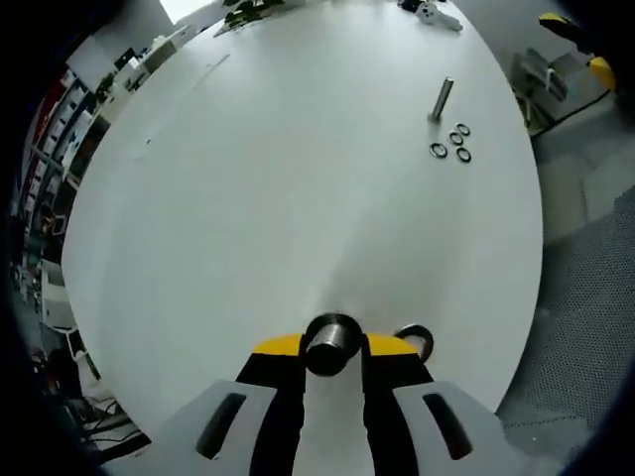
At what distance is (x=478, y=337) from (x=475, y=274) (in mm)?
55

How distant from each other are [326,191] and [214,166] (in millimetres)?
131

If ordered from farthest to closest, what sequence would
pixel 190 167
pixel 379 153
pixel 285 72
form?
pixel 285 72, pixel 190 167, pixel 379 153

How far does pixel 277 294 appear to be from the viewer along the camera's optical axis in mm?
156

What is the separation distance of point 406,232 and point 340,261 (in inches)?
2.20

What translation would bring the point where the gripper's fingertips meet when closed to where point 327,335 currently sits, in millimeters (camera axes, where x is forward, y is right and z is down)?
(-28, 1, -5)

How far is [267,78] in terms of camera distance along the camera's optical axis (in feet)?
0.735

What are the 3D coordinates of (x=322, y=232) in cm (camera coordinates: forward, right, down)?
(16.3, -0.6, -0.8)

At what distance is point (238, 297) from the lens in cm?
15.8

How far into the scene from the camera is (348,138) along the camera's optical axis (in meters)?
0.182

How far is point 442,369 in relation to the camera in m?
0.129

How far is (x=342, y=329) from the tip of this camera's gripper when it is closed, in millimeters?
13

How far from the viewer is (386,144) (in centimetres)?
17.7

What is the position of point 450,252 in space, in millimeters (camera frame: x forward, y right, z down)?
(150, 96, 8)

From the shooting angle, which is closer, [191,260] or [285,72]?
[191,260]

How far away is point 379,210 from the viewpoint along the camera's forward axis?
163 millimetres

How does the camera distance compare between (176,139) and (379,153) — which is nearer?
(379,153)

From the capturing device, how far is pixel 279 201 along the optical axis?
0.568ft

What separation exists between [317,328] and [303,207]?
3.78 inches

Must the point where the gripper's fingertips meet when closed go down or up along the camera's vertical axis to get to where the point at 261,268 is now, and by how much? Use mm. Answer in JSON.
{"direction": "up", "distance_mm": 30}

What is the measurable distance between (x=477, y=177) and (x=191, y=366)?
337mm

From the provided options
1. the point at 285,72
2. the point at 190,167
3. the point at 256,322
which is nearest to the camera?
the point at 256,322

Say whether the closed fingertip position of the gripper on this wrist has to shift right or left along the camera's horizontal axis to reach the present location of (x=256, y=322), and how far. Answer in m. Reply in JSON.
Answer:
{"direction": "left", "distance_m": 0.057}

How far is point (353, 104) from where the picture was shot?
0.193 metres

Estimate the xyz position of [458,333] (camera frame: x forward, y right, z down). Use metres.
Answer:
(0.134, 0.102, 0.073)

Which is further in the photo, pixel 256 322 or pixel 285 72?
pixel 285 72

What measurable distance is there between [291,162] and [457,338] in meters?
0.210
